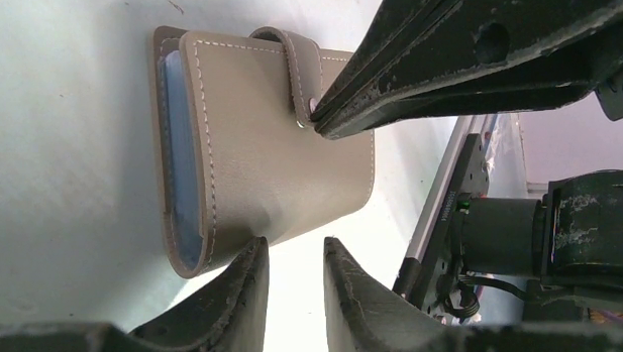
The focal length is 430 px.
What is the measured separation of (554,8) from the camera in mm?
69

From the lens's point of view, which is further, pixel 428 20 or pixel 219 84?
pixel 219 84

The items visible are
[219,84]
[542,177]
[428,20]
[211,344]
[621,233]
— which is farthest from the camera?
[542,177]

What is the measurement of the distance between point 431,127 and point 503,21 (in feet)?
0.878

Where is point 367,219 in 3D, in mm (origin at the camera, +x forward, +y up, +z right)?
(253, -25, 32)

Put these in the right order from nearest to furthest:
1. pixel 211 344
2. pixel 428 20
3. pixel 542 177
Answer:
pixel 211 344, pixel 428 20, pixel 542 177

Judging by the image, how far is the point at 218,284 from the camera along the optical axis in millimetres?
98

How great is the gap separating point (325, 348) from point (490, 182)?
325 mm

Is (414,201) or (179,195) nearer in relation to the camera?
(179,195)

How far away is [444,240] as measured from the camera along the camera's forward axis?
0.334 metres

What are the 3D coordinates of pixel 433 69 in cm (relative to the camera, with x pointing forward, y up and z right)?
(10.0, 2.4, 2.8)

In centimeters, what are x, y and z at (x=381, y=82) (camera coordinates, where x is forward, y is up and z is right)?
(11.7, 2.5, 1.8)

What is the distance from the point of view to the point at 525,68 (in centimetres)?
11.5

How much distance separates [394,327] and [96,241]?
3.44 inches

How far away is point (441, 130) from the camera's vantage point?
36.2cm

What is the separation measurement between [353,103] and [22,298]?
4.01 inches

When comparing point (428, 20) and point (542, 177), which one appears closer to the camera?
point (428, 20)

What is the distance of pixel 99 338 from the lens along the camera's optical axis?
0.106ft

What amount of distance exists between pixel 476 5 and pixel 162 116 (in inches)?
3.62

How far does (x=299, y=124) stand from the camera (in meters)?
0.154

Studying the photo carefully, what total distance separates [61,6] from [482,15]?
0.334ft

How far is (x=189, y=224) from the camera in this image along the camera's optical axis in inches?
5.14

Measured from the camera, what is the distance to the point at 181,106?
126 mm
